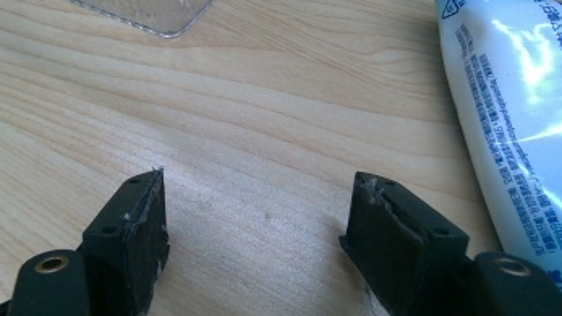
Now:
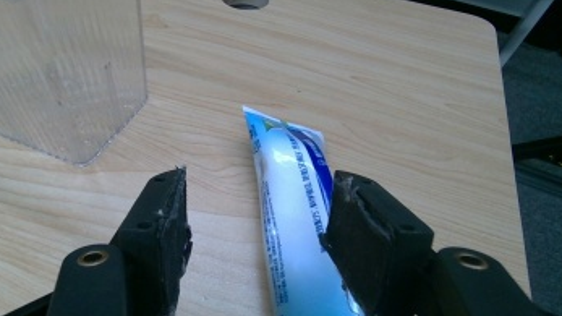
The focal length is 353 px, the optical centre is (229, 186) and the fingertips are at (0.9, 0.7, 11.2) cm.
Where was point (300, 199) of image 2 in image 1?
[561, 78]
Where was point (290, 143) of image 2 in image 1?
out of view
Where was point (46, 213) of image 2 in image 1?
[122, 95]
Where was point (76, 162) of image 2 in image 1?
[162, 33]
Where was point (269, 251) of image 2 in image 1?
[501, 164]
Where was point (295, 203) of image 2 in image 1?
[551, 84]
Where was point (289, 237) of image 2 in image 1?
[543, 142]
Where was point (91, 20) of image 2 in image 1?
out of view
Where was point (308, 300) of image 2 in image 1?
out of view
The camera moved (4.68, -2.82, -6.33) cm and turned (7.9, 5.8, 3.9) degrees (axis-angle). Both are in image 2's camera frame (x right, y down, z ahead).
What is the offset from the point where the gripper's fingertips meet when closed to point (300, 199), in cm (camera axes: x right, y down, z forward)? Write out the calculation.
In image 1: (561, 78)
Lens distortion: small
With the camera's turn undone = (561, 78) rotated by (-7.9, -5.8, -3.9) degrees = (485, 117)
Shift in x = 485 − 300 = 185 px
Pixels from centre = 485 − 229 = 256 px
Depth = (focal length × move right − pixels from centre × move ahead) / shift = (353 × 4.68 − 256 × (-6.33)) / 185 = (1652.04 − (-1620.48)) / 185 = 3272.52 / 185 = 17.7 cm
Right of the camera = (x − centre x) × depth / focal length = (300 − 229) × 17.7 / 353 = 3.6 cm
Down from the camera = (y − centre y) × depth / focal length = (199 − 186) × 17.7 / 353 = 0.7 cm
Offset = (right, down, depth) − fingertips = (3.6, 0.7, 17.7) − (0.9, 0.7, 11.2) = (2.7, 0.0, 6.5) cm
Would the fingertips close on that exact spot? no
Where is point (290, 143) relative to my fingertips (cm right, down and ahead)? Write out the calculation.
In image 1: out of view, so can't triangulate
Depth by eye ≈ 19.5 cm
Right of the camera = (x − centre x) × depth / focal length = (290 − 229) × 19.5 / 353 = 3.4 cm
Down from the camera = (y − centre y) × depth / focal length = (143 − 186) × 19.5 / 353 = -2.4 cm
Offset = (right, down, depth) − fingertips = (3.4, -2.4, 19.5) − (0.9, 0.7, 11.2) = (2.5, -3.1, 8.3) cm
Would the fingertips close on that exact spot? no
